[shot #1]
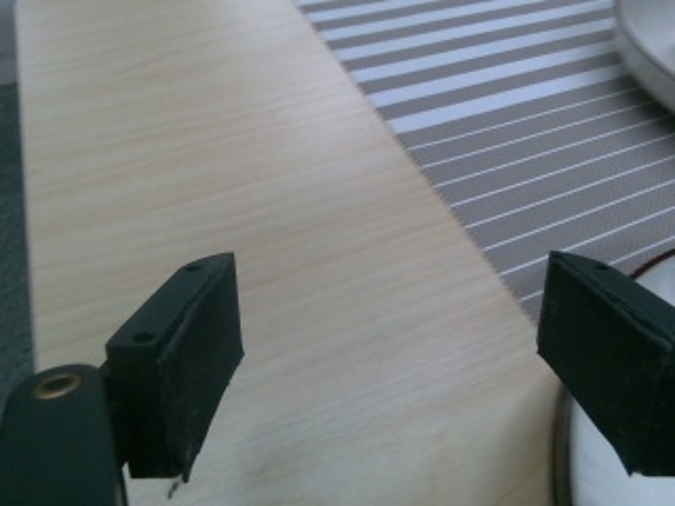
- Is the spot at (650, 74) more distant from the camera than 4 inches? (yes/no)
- yes
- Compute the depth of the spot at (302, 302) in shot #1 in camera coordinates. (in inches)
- roughly 6.7 inches
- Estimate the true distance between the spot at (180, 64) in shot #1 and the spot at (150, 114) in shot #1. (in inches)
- roughly 1.8 inches
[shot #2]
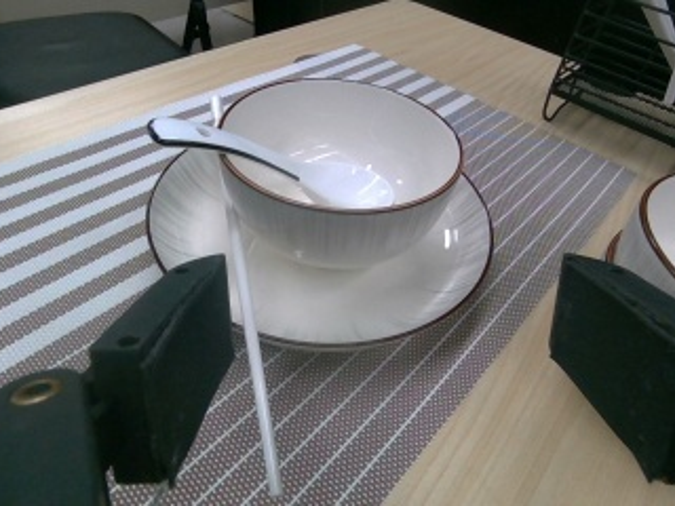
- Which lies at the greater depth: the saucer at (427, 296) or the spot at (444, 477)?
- the saucer at (427, 296)
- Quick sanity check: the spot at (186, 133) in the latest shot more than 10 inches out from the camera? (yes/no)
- no
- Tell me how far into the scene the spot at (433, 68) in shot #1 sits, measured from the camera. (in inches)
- roughly 10.3 inches
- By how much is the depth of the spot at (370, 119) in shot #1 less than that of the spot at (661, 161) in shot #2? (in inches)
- 5.7 inches
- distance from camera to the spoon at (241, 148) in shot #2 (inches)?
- roughly 7.8 inches
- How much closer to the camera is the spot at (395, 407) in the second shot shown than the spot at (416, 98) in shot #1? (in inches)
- 1.6 inches
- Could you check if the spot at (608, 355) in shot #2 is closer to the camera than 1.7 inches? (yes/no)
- no
